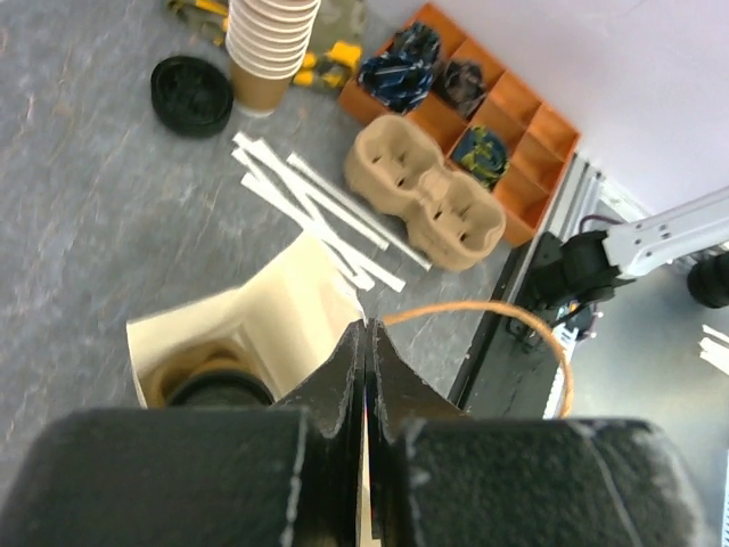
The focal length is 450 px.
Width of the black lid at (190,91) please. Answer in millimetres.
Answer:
89 mm
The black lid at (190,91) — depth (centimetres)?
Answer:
52.9 cm
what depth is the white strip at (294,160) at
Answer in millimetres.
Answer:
589 mm
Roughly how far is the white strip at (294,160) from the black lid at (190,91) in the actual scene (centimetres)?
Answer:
14.5 cm
